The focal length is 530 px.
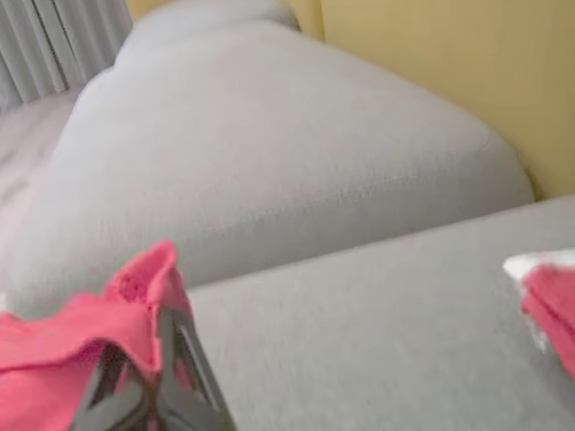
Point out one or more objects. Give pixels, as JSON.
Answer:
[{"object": "garment", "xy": [61, 338]}]

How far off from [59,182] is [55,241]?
0.172m

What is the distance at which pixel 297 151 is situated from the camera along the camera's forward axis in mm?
585

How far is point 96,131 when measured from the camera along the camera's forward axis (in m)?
0.837

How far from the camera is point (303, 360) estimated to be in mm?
273

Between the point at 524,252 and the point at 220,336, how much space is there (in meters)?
0.179

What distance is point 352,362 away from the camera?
26.6 centimetres

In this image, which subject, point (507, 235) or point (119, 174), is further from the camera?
point (119, 174)

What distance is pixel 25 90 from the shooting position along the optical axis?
336.5cm

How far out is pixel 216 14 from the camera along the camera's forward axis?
1.804m

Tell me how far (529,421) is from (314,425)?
0.081 meters

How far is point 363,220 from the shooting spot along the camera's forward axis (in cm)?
53.3

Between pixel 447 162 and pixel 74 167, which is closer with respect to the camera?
pixel 447 162

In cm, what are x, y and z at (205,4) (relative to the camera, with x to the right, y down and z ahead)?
(-31.1, -78.2, 205.9)

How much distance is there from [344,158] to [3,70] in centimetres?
345.0

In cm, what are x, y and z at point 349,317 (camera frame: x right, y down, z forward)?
(3.3, 5.7, 30.3)

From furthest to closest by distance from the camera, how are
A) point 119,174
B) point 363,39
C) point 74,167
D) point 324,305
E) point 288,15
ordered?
point 288,15 → point 363,39 → point 74,167 → point 119,174 → point 324,305

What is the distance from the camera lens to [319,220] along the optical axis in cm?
52.8
